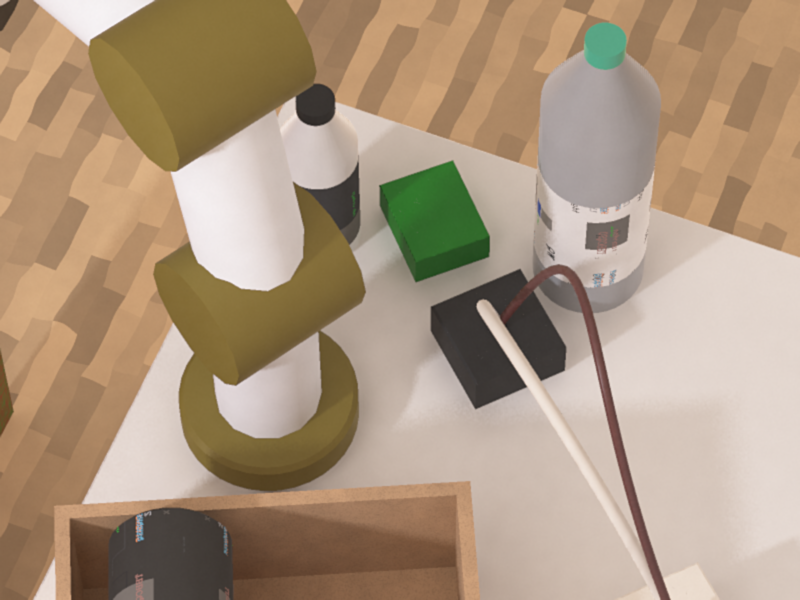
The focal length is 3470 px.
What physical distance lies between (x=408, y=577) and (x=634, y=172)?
347mm

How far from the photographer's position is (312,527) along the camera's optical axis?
252.8cm

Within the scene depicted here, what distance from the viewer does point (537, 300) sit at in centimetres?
267.2

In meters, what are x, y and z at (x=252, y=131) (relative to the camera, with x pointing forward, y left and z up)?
(2.335, 0.099, 0.113)

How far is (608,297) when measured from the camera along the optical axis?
2696 millimetres

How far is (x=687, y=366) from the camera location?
8.819ft

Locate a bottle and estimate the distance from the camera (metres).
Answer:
(595, 171), 2.536 metres

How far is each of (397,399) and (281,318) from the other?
24.3cm

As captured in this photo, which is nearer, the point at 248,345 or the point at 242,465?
the point at 248,345

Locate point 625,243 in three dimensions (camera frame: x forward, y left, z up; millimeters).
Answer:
(2635, -171, 43)

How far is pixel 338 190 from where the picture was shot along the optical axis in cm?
264.9

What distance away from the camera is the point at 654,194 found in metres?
3.720

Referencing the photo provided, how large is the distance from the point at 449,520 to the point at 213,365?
20.7 centimetres

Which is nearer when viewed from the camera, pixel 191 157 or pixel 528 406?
pixel 191 157

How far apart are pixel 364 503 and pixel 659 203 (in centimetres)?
127.6

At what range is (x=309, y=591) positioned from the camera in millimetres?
2589

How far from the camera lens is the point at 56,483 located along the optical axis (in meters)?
3.548

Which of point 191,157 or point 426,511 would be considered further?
point 426,511
